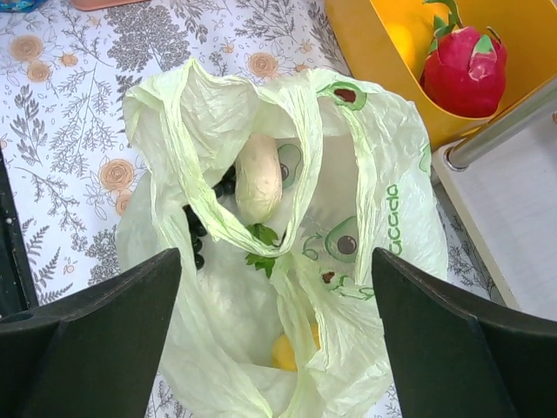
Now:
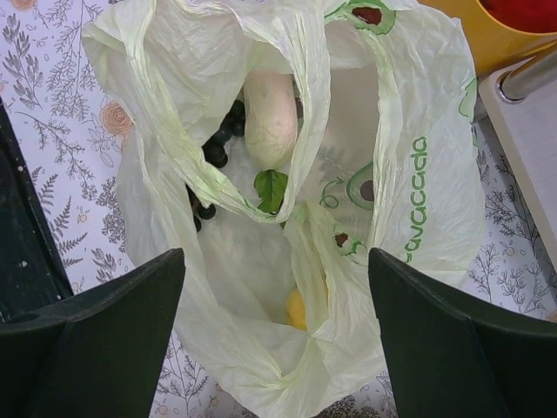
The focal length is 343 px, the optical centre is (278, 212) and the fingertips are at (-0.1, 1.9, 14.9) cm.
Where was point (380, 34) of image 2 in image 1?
[355, 110]
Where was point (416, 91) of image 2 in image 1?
[385, 152]
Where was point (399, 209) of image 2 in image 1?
[380, 242]
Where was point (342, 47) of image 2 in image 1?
[325, 119]
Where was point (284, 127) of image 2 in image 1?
[271, 186]
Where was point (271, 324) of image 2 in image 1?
[261, 367]
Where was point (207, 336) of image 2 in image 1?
[199, 377]
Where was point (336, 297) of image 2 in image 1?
[325, 329]
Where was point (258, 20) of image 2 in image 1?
[269, 89]
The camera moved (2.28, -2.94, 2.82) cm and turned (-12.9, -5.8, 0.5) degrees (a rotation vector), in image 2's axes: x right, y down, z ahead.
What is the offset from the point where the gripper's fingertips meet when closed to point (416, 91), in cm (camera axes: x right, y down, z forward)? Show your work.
In image 1: (385, 152)
Lens distortion: small
Without the rotation = (385, 152) rotated by (12.9, 5.8, -0.5) degrees = (433, 62)
Parallax in y = 62 - 91 = -29 px
Pixels from centre = 62 - 212 = -150 px
Depth = (focal length * move down - pixels from centre * move ahead) / parallax = (343 * (-2.94) - (-150) * 2.82) / (-29) = (-1008.42 - (-423)) / (-29) = -585.42 / (-29) = 20.2 cm
Right of the camera = (x - centre x) * depth / focal length = (416 - 278) * 20.2 / 343 = 8.1 cm
Down from the camera = (y - centre y) * depth / focal length = (91 - 212) * 20.2 / 343 = -7.1 cm
Offset = (right, down, depth) - fingertips = (8.1, -7.1, 20.2) - (-0.1, 1.9, 14.9) = (8.2, -9.0, 5.3) cm
Between the fingers? no
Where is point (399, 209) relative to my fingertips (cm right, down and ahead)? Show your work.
In image 1: (380, 242)
Lens distortion: small
Without the rotation = (380, 242) rotated by (12.9, 5.8, -0.5) degrees = (420, 163)
Parallax in y = 163 - 209 = -46 px
Pixels from centre = 163 - 212 = -49 px
Depth = (focal length * move down - pixels from centre * move ahead) / parallax = (343 * (-2.94) - (-49) * 2.82) / (-46) = (-1008.42 - (-138.18)) / (-46) = -870.24 / (-46) = 18.9 cm
Right of the camera = (x - centre x) * depth / focal length = (399 - 278) * 18.9 / 343 = 6.7 cm
Down from the camera = (y - centre y) * depth / focal length = (209 - 212) * 18.9 / 343 = -0.2 cm
Offset = (right, down, depth) - fingertips = (6.7, -0.2, 18.9) - (-0.1, 1.9, 14.9) = (6.8, -2.1, 4.0) cm
Between the fingers? no
